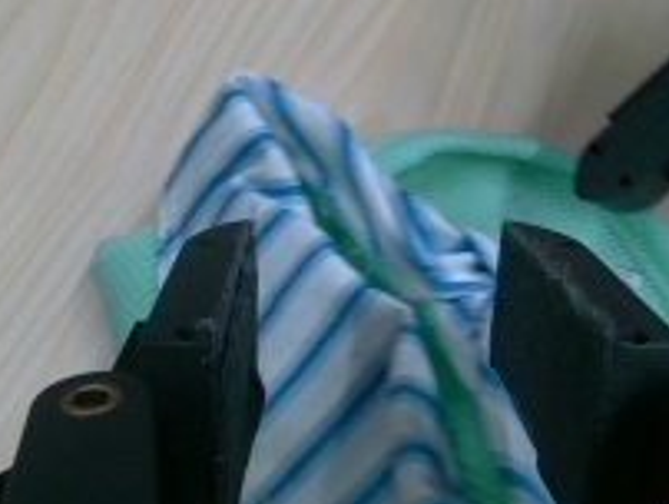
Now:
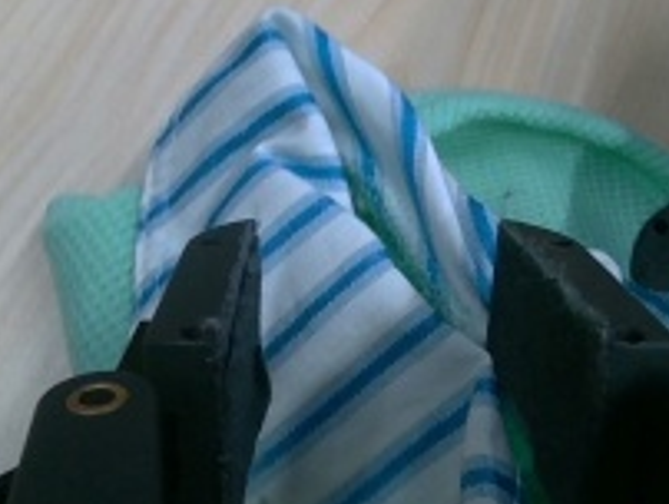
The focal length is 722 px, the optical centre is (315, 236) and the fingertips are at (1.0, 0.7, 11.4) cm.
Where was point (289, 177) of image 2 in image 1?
[259, 198]
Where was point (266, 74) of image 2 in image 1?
[235, 122]
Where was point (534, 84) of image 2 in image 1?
[495, 122]
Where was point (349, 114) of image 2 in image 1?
[304, 143]
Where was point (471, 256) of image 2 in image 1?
[408, 242]
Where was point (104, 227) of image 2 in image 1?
[133, 256]
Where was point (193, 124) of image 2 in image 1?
[189, 168]
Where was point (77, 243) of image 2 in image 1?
[114, 271]
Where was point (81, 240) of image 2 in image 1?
[116, 269]
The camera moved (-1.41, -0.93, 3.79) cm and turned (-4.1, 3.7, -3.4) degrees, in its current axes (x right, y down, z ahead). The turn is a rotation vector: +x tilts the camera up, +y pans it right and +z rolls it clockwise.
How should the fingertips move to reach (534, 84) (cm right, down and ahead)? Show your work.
Match in image 1: (495, 122)
Lens distortion: small
With the camera's turn undone = (495, 122) rotated by (4.1, -3.7, 3.4) degrees = (456, 80)
Shift in x = 456 − 534 = -78 px
Pixels from centre = 456 − 315 = 141 px
Depth = (focal length × move right − pixels from centre × move ahead) / shift = (722 × (-1.41) − 141 × 3.79) / (-78) = (-1018.02 − 534.39) / (-78) = -1552.41 / (-78) = 19.9 cm
Right of the camera = (x − centre x) × depth / focal length = (534 − 315) × 19.9 / 722 = 6.0 cm
Down from the camera = (y − centre y) × depth / focal length = (84 − 236) × 19.9 / 722 = -4.2 cm
Offset = (right, down, depth) − fingertips = (6.0, -4.2, 19.9) − (1.0, 0.7, 11.4) = (5.0, -4.9, 8.5) cm
Would the fingertips close on that exact spot? no
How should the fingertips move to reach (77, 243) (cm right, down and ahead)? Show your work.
Match in image 1: (114, 271)
Lens distortion: small
With the camera's turn undone = (114, 271) rotated by (4.1, -3.7, 3.4) degrees = (63, 206)
Shift in y = 206 − 243 = -37 px
Pixels from centre = 206 − 236 = -30 px
Depth = (focal length × move down − pixels from centre × move ahead) / shift = (722 × (-0.93) − (-30) × 3.79) / (-37) = (-671.46 − (-113.7)) / (-37) = -557.76 / (-37) = 15.1 cm
Right of the camera = (x − centre x) × depth / focal length = (77 − 315) × 15.1 / 722 = -5.0 cm
Down from the camera = (y − centre y) × depth / focal length = (243 − 236) × 15.1 / 722 = 0.1 cm
Offset = (right, down, depth) − fingertips = (-5.0, 0.1, 15.1) − (1.0, 0.7, 11.4) = (-6.0, -0.6, 3.7) cm
Would the fingertips close on that exact spot? no
